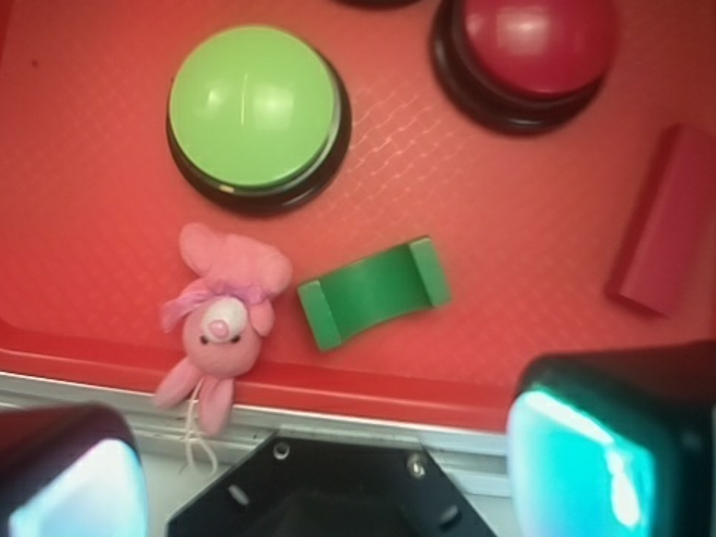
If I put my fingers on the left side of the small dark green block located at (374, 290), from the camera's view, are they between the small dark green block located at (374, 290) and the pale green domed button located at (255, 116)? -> yes
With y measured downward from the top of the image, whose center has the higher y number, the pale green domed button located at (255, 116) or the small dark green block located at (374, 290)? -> the small dark green block
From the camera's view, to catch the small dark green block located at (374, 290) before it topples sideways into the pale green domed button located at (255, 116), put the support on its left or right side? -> left
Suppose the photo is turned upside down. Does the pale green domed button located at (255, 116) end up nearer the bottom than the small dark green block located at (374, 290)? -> yes
